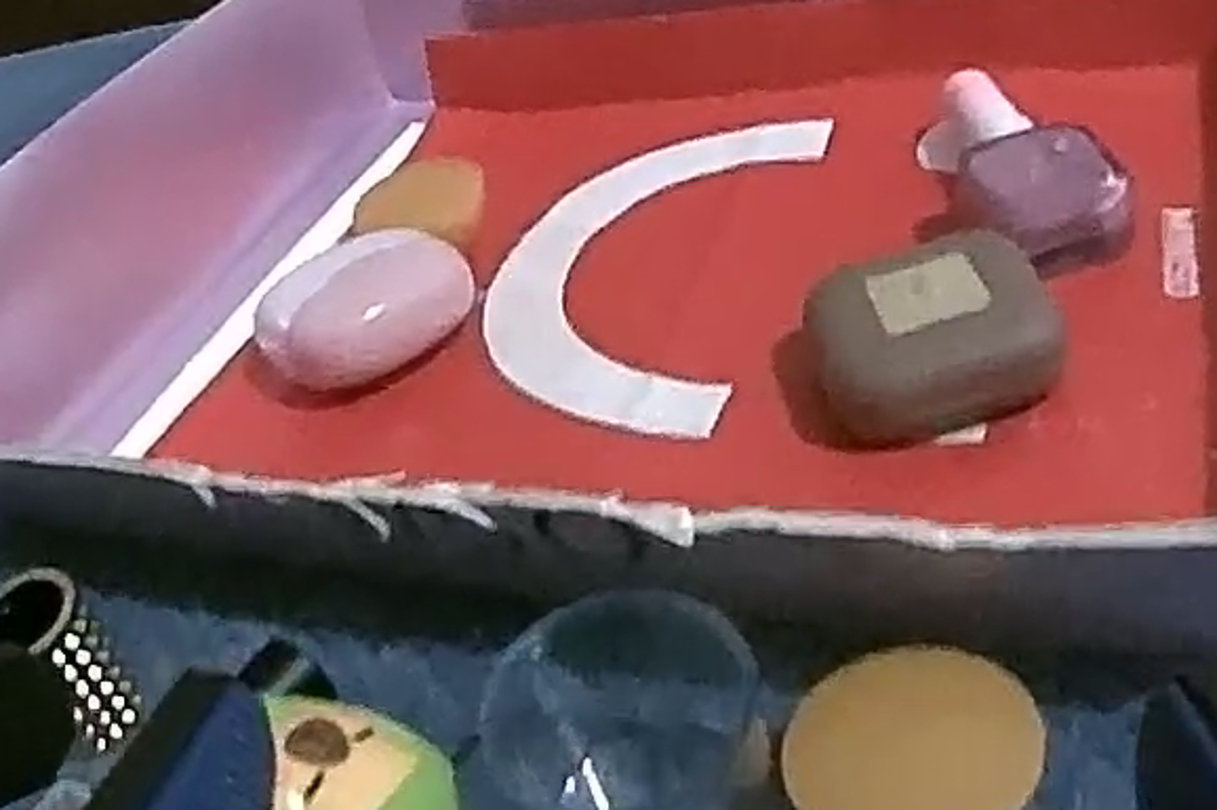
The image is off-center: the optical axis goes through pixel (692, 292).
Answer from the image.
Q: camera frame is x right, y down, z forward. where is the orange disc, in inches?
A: (-3.0, -1.5, 13.6)
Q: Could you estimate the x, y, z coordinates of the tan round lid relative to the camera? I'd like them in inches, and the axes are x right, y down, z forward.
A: (1.2, 2.3, 6.9)
